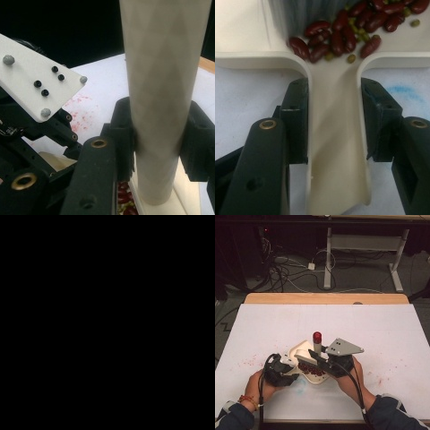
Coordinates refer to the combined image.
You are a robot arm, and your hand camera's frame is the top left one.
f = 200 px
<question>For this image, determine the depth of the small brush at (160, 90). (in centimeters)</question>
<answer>6 cm</answer>
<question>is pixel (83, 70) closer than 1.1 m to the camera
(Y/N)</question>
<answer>Y</answer>
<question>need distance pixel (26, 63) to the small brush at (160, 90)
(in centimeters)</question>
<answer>9 cm</answer>
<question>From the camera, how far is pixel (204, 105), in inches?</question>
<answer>13 in</answer>
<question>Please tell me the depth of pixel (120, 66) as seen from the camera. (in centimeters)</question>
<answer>46 cm</answer>
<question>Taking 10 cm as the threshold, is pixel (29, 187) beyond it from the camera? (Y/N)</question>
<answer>N</answer>
